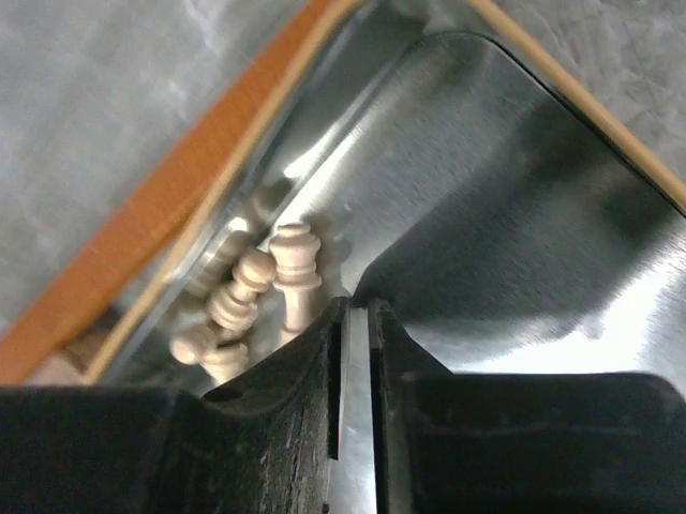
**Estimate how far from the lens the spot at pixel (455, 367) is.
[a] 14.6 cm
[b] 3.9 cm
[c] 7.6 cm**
a

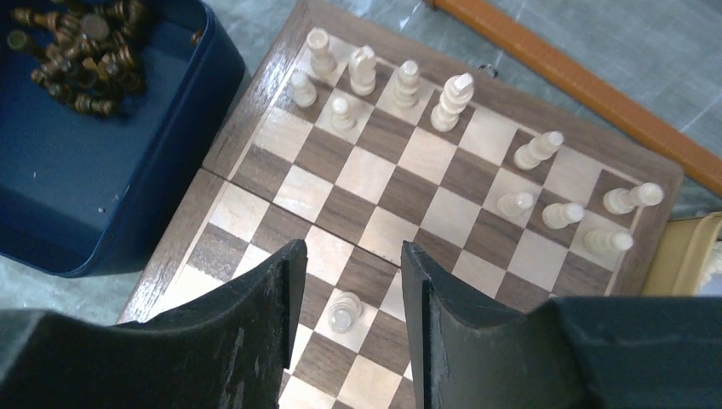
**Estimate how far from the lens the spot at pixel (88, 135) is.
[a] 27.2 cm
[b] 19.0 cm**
a

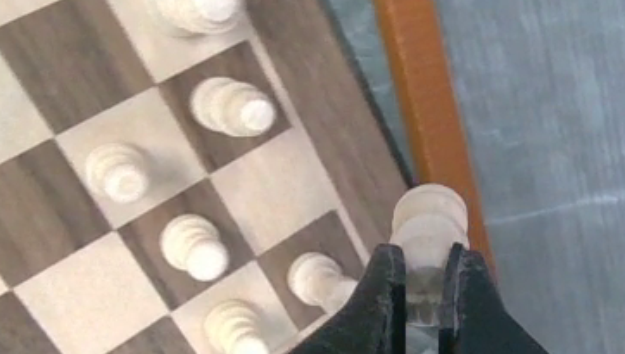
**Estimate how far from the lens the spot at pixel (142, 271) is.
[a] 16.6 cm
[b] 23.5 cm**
b

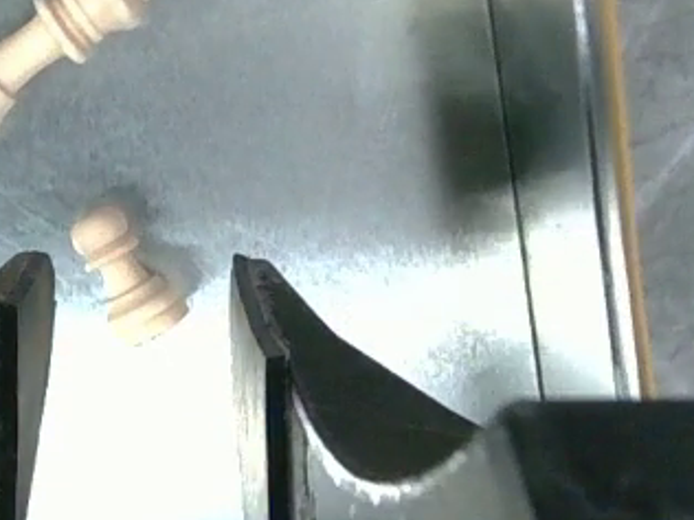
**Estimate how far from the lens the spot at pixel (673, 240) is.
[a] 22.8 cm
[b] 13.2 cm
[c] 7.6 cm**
a

